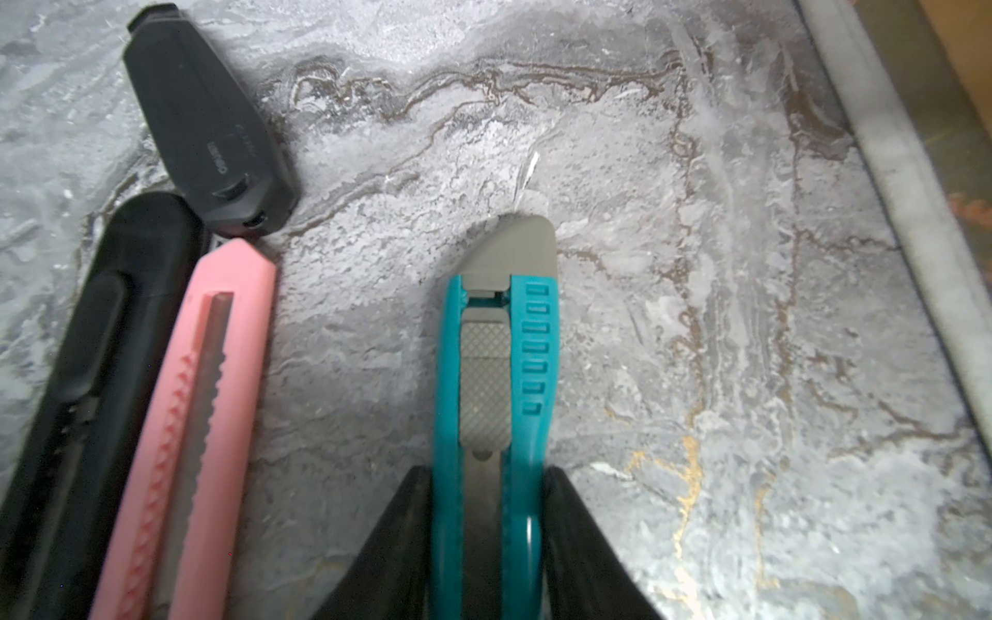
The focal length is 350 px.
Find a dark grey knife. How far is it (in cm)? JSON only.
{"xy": [208, 123], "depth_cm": 12.1}
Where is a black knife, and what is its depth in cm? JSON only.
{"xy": [91, 402], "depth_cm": 9.0}
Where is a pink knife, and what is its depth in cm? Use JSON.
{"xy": [199, 418], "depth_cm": 9.5}
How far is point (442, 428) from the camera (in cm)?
8.2
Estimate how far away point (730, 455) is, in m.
0.10
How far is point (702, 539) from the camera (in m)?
0.09
